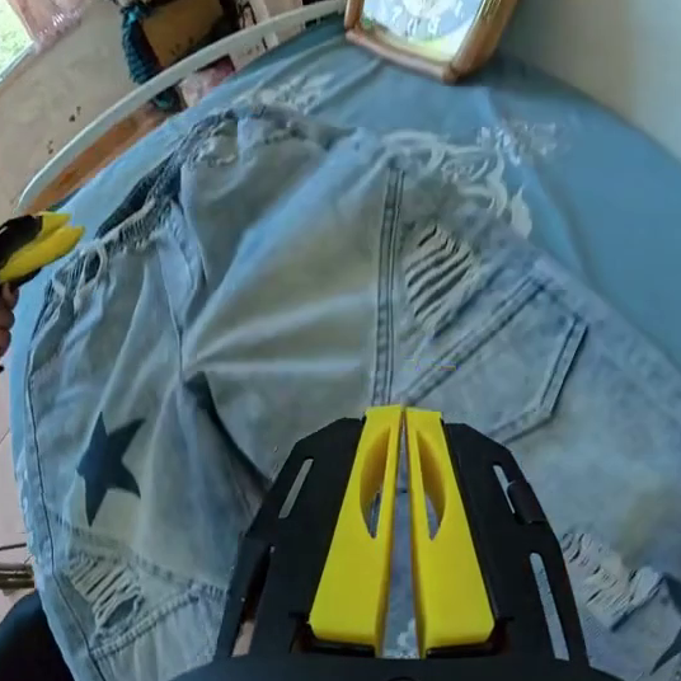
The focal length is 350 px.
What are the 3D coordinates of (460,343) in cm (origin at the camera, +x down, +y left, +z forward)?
(0.1, -10.3, 29.8)

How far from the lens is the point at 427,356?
0.301 metres

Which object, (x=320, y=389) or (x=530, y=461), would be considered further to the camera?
(x=320, y=389)

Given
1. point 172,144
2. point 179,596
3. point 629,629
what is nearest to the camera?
point 629,629

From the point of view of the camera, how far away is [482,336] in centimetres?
29.5

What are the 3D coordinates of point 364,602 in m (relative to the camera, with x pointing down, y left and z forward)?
(0.048, -0.003, 0.054)

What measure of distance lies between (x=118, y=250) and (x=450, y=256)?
16.89 inches

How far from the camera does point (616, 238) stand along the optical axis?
30.2 centimetres

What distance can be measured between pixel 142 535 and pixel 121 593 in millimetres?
74

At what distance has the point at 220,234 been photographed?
415 mm

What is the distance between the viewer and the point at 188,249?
1.367 ft

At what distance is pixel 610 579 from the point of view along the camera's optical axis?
17.3 centimetres

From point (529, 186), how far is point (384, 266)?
0.200 metres

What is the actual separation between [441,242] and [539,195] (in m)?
0.136

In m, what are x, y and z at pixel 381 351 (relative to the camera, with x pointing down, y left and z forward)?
(0.009, -0.036, 0.316)

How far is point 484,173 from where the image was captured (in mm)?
387

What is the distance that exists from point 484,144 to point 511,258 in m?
0.200

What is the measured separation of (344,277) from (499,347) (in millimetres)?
161

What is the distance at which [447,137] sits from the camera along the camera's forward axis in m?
0.434

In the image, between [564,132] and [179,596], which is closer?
[179,596]

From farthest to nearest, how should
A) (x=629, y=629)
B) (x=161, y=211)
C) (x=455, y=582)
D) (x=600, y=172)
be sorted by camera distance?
(x=161, y=211), (x=600, y=172), (x=629, y=629), (x=455, y=582)

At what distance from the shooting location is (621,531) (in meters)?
0.187

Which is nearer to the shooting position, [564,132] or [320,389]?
[320,389]
